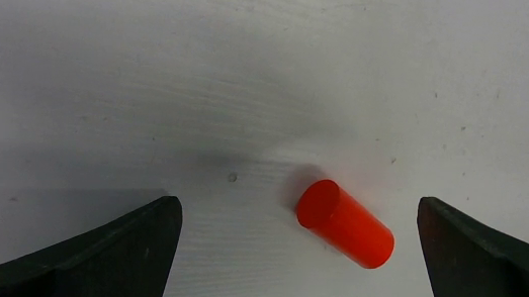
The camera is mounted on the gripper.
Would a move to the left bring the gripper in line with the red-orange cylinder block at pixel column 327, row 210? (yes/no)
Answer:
No.
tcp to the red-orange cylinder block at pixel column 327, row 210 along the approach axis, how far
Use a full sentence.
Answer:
Counting only the direction the gripper points, the red-orange cylinder block at pixel column 327, row 210 is ahead of the jaw tips by 1.6cm.
